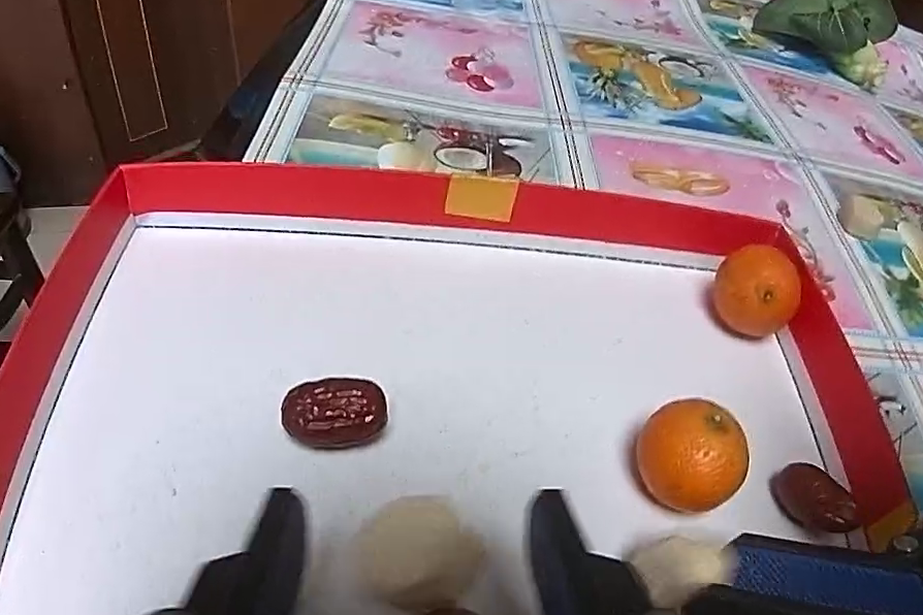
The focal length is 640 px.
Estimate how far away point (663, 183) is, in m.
0.287
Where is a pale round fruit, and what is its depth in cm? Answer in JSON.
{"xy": [419, 556], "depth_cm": 14.2}
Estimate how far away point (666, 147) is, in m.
0.308
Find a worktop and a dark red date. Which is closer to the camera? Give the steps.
Worktop: at (631, 56), depth ≈ 38.9 cm
Dark red date: at (333, 412), depth ≈ 16.3 cm
Comparison: 16.3 < 38.9
Closer to the camera: dark red date
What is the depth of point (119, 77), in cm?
125.4
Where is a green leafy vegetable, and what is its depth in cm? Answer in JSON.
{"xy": [827, 20], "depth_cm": 40.4}
